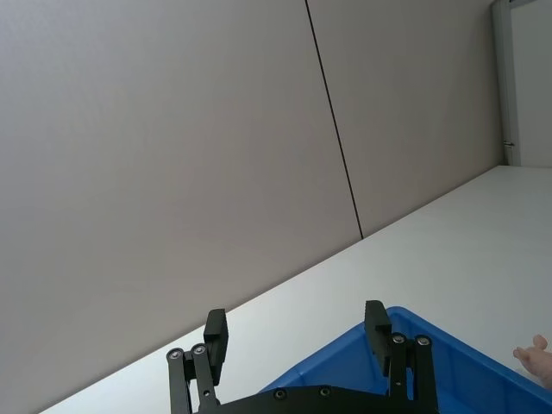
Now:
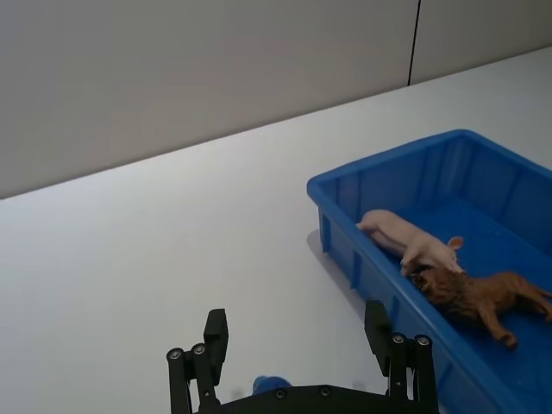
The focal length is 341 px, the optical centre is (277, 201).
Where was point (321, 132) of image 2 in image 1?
[285, 309]
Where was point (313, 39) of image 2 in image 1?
[261, 226]
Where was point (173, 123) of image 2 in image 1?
[144, 331]
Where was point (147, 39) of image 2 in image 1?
[110, 268]
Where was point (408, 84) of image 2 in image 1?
[361, 236]
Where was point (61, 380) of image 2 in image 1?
out of view
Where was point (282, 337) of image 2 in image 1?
out of view
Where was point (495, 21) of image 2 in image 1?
[420, 168]
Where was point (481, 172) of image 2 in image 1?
hidden
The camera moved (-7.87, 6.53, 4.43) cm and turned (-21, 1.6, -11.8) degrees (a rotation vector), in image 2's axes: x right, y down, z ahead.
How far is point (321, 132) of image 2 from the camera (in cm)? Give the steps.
Match in image 1: (285, 309)
Lens distortion: small
With the camera's turn undone = (285, 309) rotated by (21, -1.6, 11.8) degrees = (267, 180)
Parallax in x = 267 − 321 = -54 px
Pixels from centre = 267 − 277 = -10 px
Depth = (focal length × move right − pixels from centre × move ahead) / parallax = (341 × (-7.87) − (-10) × 4.43) / (-54) = (-2683.67 − (-44.3)) / (-54) = -2639.37 / (-54) = 48.9 cm
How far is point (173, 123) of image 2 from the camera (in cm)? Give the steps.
Match in image 1: (144, 331)
Lens distortion: small
With the camera's turn undone = (144, 331) rotated by (21, -1.6, 11.8) degrees = (130, 173)
Parallax in y = 173 − 123 = 50 px
Pixels from centre = 173 − 201 = -28 px
Depth = (focal length × move down − pixels from centre × move ahead) / parallax = (341 × 6.53 − (-28) × 4.43) / 50 = (2226.73 − (-124.04)) / 50 = 2350.77 / 50 = 47.0 cm
